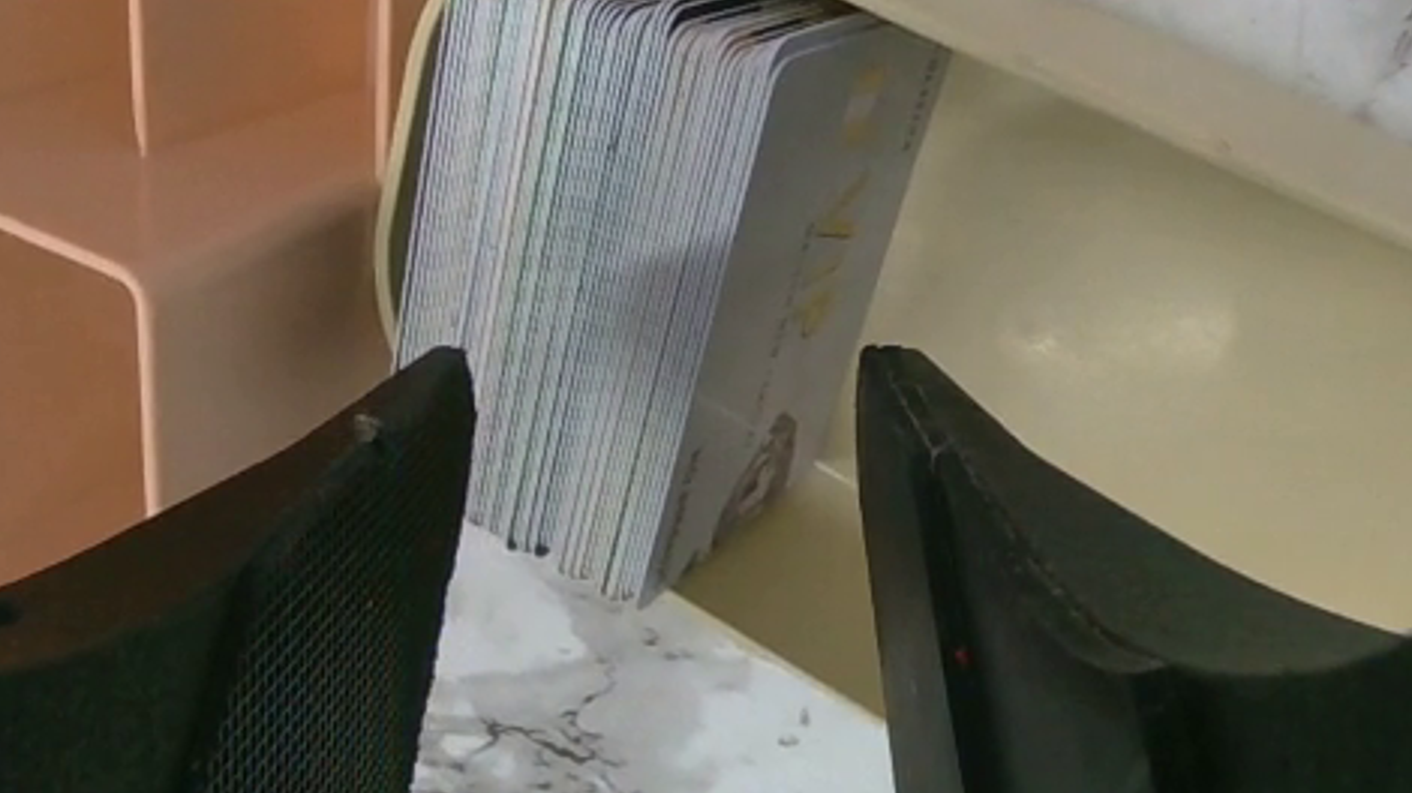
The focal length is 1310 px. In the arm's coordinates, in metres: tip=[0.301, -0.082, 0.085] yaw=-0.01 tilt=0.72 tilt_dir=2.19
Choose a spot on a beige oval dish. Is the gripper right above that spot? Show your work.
Beige oval dish: pixel (1338, 352)
Going straight down, the gripper lands at: (751, 306)
Error right in the picture ≈ 0.069 m
Error up in the picture ≈ -0.011 m
Picture right, in the arm's axes = (cos(yaw), sin(yaw)) = (cos(-0.01), sin(-0.01)) = (1.000, -0.010)
Picture up, in the arm's axes = (-sin(yaw), cos(yaw)) = (0.010, 1.000)
Move = error right × picture right + error up × picture up = 0.069 × (1.000, -0.010) + (-0.011) × (0.010, 1.000) = (0.069, -0.012) m
Goal = tip + move = (0.301, -0.082) + (0.069, -0.012) = (0.370, -0.094) m
Distance to move = √(0.069² + (-0.012)²) = 0.070 m
Lined up (within 0.02 m)? 0.070 ≥ 0.02, so no
